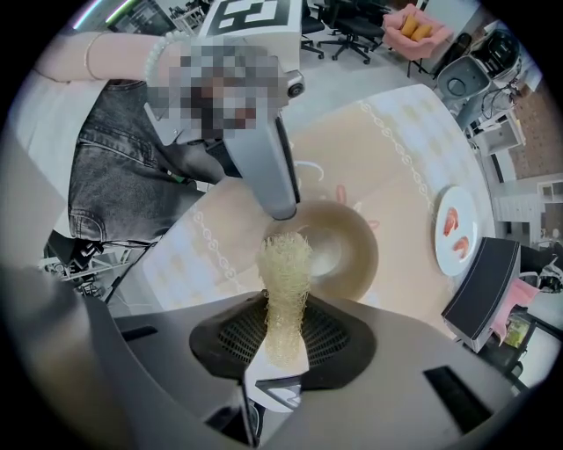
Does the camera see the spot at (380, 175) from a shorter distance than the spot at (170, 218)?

yes

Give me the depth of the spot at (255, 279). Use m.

Roughly 0.182 m.

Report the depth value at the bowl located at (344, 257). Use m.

Approximately 0.153 m.

